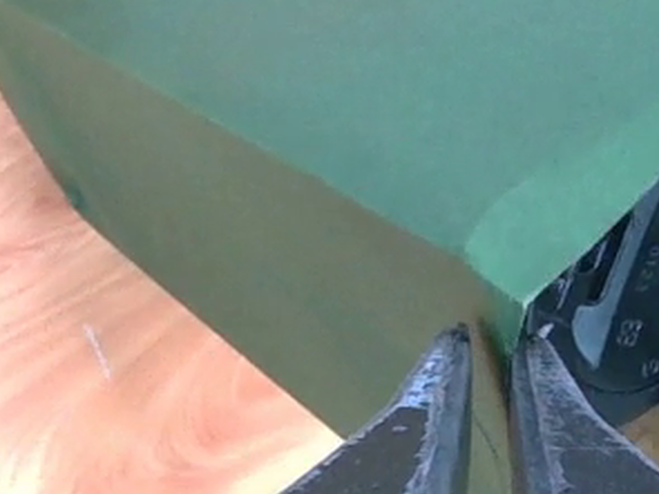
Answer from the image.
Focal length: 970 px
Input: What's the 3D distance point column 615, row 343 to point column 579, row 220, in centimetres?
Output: 8.3
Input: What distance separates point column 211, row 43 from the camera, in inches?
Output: 8.1
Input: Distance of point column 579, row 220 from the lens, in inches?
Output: 5.2
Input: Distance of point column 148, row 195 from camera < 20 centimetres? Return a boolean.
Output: false
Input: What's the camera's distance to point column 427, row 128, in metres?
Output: 0.158
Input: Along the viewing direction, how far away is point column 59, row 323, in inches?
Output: 14.9
